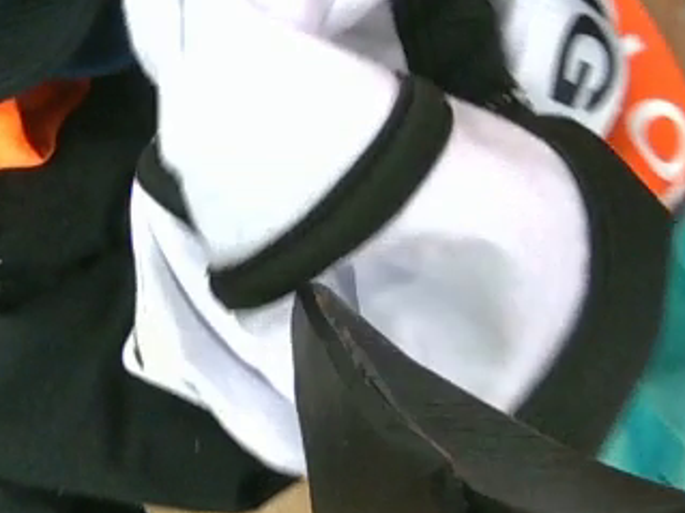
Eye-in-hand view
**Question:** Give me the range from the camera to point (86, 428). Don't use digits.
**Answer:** Twenty-one centimetres.

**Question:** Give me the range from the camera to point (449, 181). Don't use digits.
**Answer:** Fourteen centimetres.

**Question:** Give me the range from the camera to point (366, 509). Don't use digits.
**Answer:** Ten centimetres.

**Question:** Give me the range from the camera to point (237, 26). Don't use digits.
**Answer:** Thirteen centimetres.

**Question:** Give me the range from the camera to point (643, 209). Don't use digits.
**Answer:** Sixteen centimetres.

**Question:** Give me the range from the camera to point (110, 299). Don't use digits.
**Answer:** Twenty-one centimetres.

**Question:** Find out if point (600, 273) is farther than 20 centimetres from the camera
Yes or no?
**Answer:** No.

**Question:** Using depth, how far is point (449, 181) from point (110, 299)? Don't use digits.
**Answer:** Ten centimetres.

